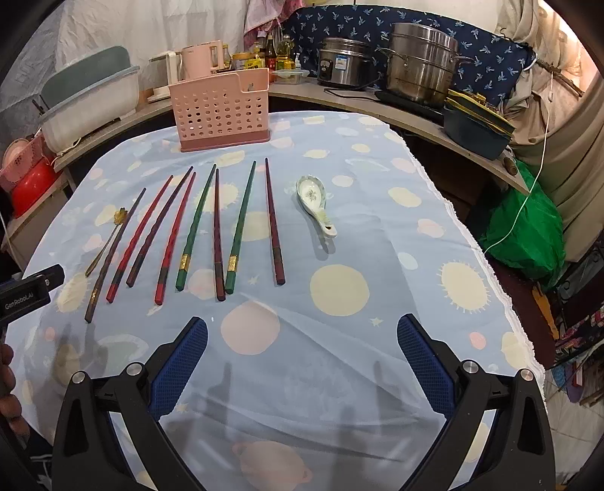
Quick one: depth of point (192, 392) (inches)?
5.3 in
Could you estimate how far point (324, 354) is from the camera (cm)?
16.2 cm
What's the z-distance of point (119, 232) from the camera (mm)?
246 mm
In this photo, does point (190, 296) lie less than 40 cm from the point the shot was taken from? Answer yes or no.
Yes
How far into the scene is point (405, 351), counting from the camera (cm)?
10.1 cm
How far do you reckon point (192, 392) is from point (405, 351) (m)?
0.146 m
